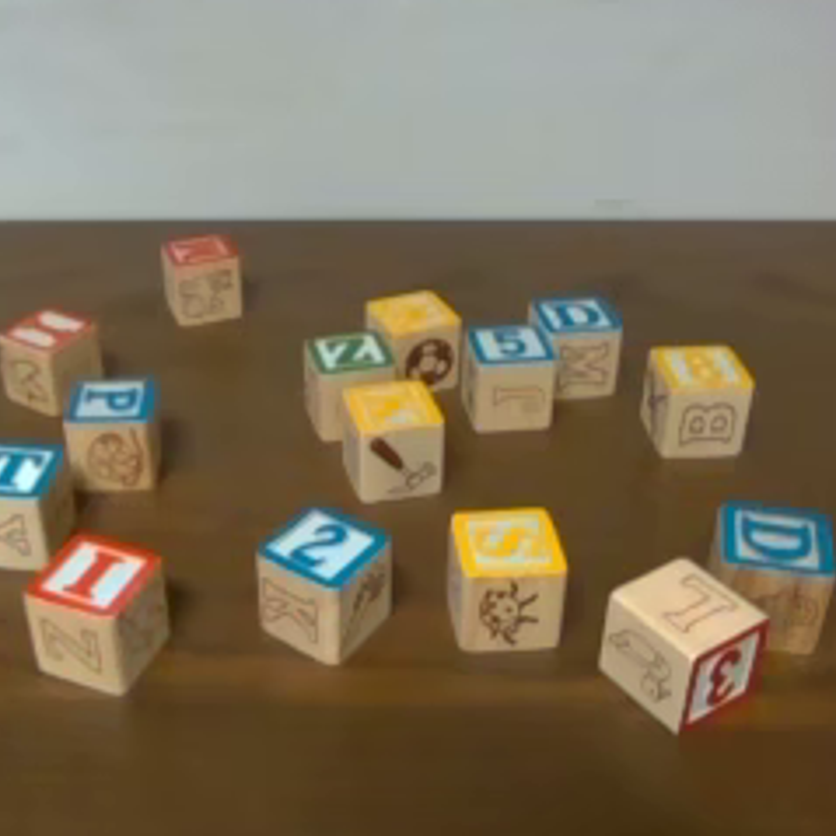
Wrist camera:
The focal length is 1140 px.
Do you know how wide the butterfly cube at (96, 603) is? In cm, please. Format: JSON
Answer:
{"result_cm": 4.3}
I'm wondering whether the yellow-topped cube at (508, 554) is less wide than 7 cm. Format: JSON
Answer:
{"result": true}
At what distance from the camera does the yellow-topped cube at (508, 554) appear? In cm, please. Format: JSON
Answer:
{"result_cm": 32.7}
